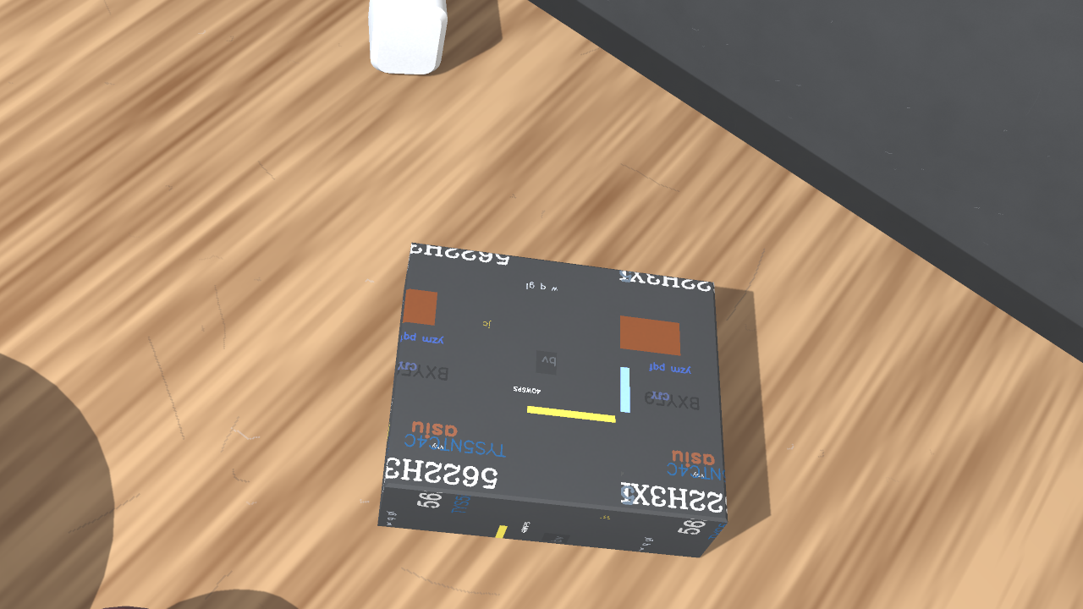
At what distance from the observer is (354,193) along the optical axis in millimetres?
378

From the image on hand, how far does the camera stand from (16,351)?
32.9 centimetres

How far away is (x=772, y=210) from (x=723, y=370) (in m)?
0.068

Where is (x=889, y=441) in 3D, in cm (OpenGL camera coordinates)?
(10.5, -4.1, -36.5)

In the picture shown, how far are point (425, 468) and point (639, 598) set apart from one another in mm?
70

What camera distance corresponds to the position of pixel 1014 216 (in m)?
0.779

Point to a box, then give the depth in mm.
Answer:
(555, 405), 319 mm

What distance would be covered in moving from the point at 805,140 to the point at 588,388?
562 millimetres

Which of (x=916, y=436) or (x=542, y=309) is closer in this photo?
(x=542, y=309)

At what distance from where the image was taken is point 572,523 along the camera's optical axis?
0.315m

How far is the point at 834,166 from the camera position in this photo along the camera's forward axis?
33.11 inches

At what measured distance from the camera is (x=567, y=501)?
1.002 ft

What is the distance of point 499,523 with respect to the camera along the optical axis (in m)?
0.316

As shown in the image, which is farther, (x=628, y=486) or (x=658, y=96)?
(x=658, y=96)

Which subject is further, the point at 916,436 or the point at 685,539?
the point at 916,436

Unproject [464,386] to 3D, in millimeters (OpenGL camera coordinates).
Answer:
(-20, -21, -318)

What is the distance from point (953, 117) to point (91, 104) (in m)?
0.553

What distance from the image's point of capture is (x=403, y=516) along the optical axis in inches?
12.37
